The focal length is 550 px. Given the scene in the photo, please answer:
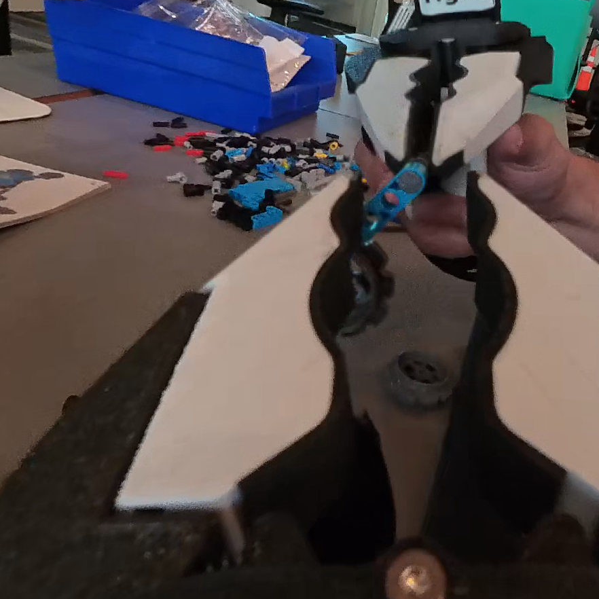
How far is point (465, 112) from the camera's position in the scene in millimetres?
163

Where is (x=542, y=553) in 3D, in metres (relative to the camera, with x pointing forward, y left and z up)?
(0.057, -0.026, -0.026)

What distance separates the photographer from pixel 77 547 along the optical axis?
0.226 ft

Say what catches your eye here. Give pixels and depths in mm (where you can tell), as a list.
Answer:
- blue bin (187, 56): 625 mm
- dark gear (361, 290)
- grey wheel (419, 378): 304 mm

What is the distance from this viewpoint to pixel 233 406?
0.261 ft

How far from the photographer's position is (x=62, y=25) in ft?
2.21

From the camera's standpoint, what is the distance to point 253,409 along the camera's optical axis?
79 mm

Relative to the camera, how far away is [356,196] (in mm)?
120

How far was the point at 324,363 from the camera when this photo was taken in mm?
83

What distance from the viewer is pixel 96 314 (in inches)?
13.21
